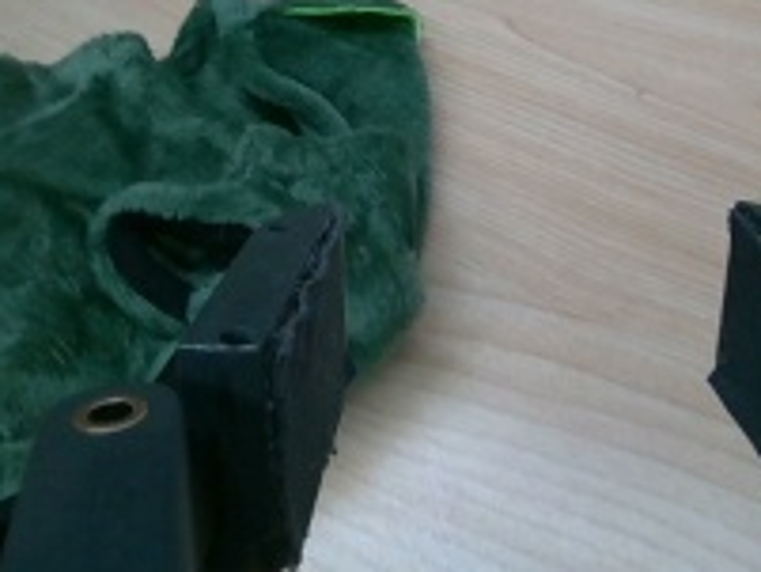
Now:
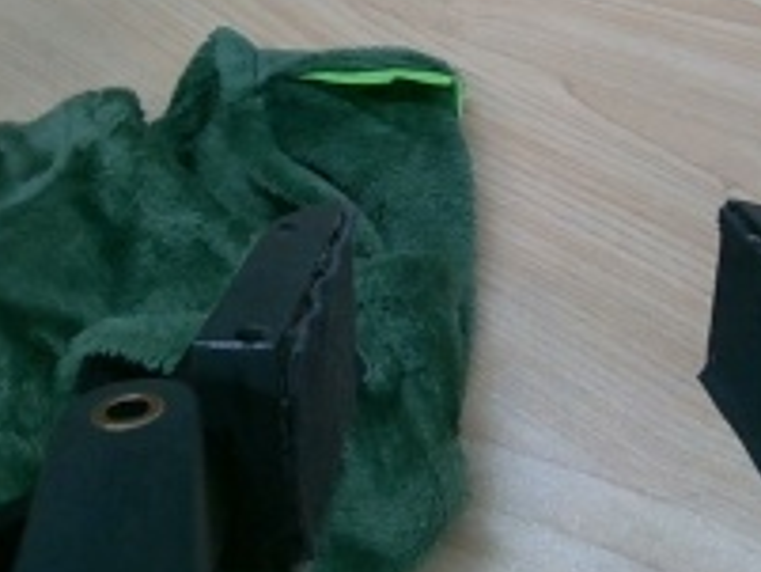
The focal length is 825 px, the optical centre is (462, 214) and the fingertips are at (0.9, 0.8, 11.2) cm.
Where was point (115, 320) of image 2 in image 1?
[136, 187]
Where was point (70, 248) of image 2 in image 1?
[94, 147]
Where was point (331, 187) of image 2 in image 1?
[310, 90]
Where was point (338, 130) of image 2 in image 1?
[316, 49]
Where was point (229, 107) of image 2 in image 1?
[225, 39]
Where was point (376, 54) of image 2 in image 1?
out of view
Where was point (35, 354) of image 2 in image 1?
[69, 218]
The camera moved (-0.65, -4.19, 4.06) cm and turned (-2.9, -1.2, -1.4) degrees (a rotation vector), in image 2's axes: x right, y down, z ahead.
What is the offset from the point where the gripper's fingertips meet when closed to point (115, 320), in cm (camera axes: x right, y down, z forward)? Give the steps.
Same point in image 1: (136, 187)
Lens distortion: small
Without the rotation = (136, 187) rotated by (2.9, 1.2, 1.4) degrees = (156, 138)
Parallax in y = 138 - 320 = -182 px
Pixels from centre = 138 - 214 = -76 px
Depth = (focal length * move down - pixels from centre * move ahead) / parallax = (825 * (-4.19) - (-76) * 4.06) / (-182) = (-3456.75 - (-308.56)) / (-182) = -3148.19 / (-182) = 17.3 cm
Right of the camera = (x - centre x) * depth / focal length = (115 - 462) * 17.3 / 825 = -7.3 cm
Down from the camera = (y - centre y) * depth / focal length = (320 - 214) * 17.3 / 825 = 2.2 cm
Offset = (right, down, depth) - fingertips = (-7.3, 2.2, 17.3) - (0.9, 0.8, 11.2) = (-8.2, 1.4, 6.1) cm
Between the fingers? no
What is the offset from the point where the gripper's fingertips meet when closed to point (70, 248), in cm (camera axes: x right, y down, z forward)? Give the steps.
Same point in image 1: (94, 147)
Lens distortion: small
Without the rotation = (94, 147) rotated by (2.9, 1.2, 1.4) degrees = (115, 97)
Parallax in y = 97 - 248 = -151 px
Pixels from centre = 97 - 214 = -117 px
Depth = (focal length * move down - pixels from centre * move ahead) / parallax = (825 * (-4.19) - (-117) * 4.06) / (-151) = (-3456.75 - (-475.02)) / (-151) = -2981.73 / (-151) = 19.7 cm
Right of the camera = (x - centre x) * depth / focal length = (70 - 462) * 19.7 / 825 = -9.4 cm
Down from the camera = (y - centre y) * depth / focal length = (248 - 214) * 19.7 / 825 = 0.8 cm
Offset = (right, down, depth) - fingertips = (-9.4, 0.8, 19.7) - (0.9, 0.8, 11.2) = (-10.3, 0.0, 8.5) cm
Between the fingers? no
